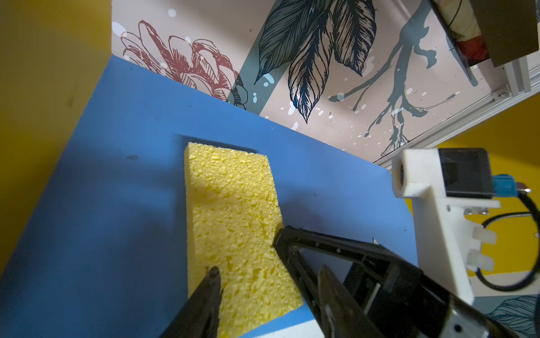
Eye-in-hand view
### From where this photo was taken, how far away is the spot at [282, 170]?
21.6 cm

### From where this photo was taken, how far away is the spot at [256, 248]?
13.5 cm

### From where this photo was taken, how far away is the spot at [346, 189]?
27.4 cm

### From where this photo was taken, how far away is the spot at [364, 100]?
49.7 cm

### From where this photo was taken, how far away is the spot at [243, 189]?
15.4 cm

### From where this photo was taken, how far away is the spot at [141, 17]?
27.7 cm

